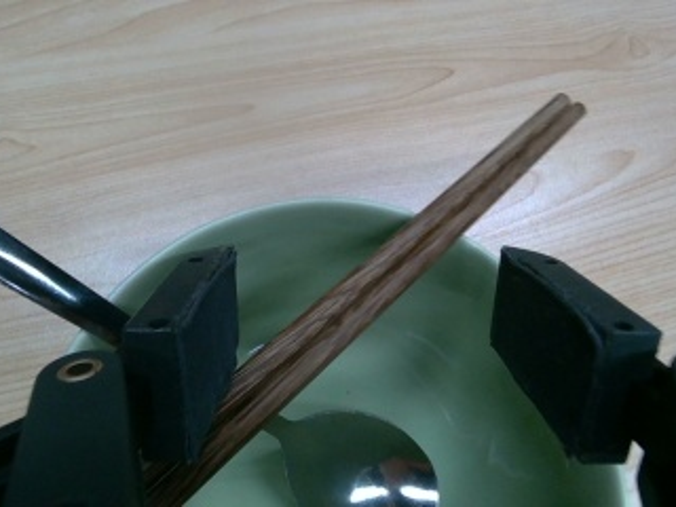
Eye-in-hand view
| the green ceramic bowl located at (465,349) depth from viewpoint | 13.0 centimetres |
| the surface at (588,229) camera distance | 20.0 centimetres |
| the surface at (415,419) range from camera | 14.8 centimetres |
| camera range to the surface at (43,180) | 17.8 centimetres |
